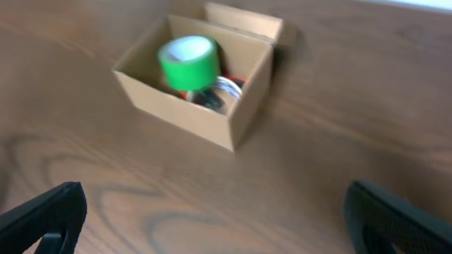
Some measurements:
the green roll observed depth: 412 millimeters
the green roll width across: 84 millimeters
